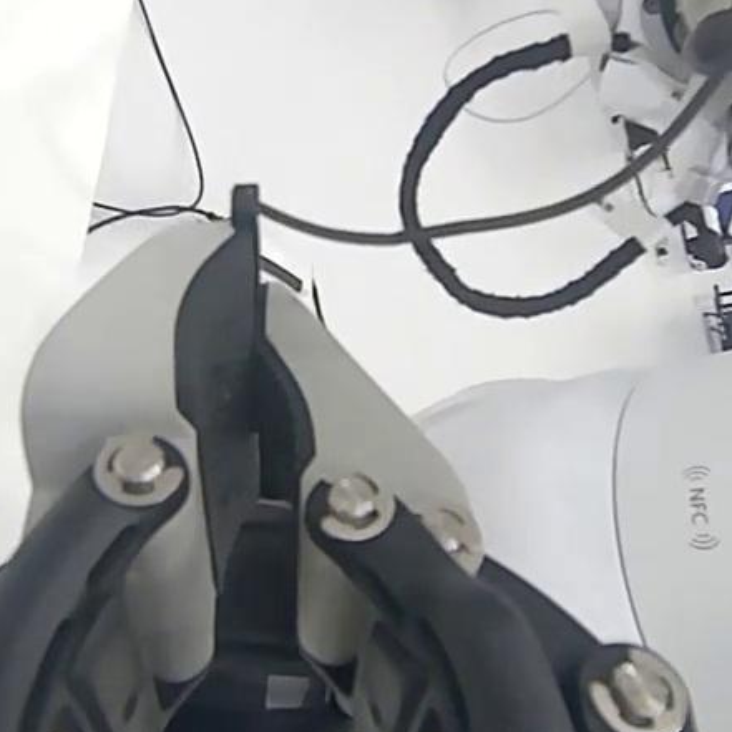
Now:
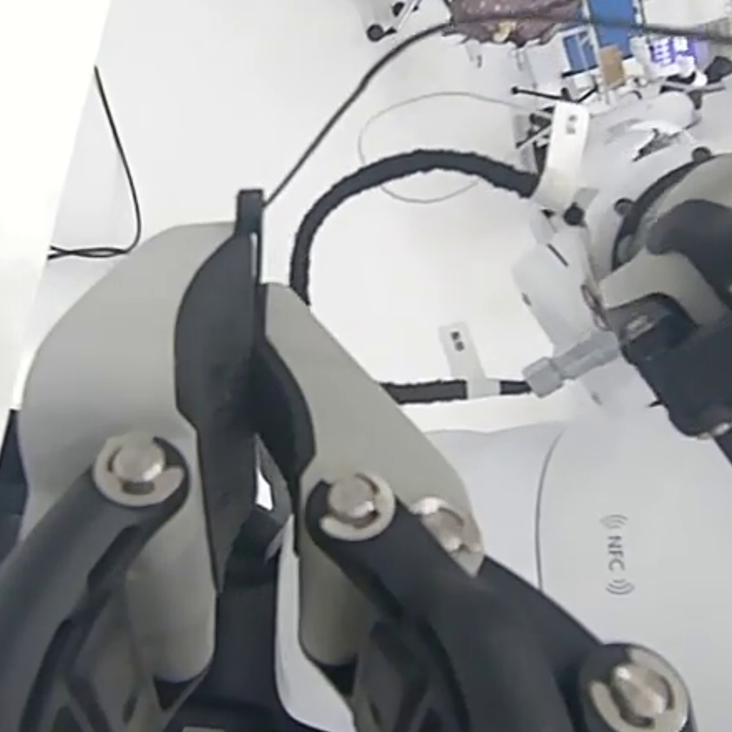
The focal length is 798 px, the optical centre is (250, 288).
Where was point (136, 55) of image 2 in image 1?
[187, 4]
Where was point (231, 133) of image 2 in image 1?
[292, 80]
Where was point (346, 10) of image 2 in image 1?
out of view
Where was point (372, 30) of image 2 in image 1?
out of view
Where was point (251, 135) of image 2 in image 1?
[313, 81]
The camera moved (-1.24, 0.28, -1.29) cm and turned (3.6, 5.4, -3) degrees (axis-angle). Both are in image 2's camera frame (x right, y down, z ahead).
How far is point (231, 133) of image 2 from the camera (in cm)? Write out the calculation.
In image 1: (292, 80)
Lens distortion: small
Corrected for the turn = (292, 80) rotated by (-3.6, -5.4, 3) degrees = (226, 133)
Shift in x = 226 − 231 = -5 px, too small to triangulate
Depth ≈ 205.5 cm
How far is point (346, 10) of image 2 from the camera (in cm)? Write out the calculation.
In image 1: out of view, so can't triangulate
Depth ≈ 289.3 cm
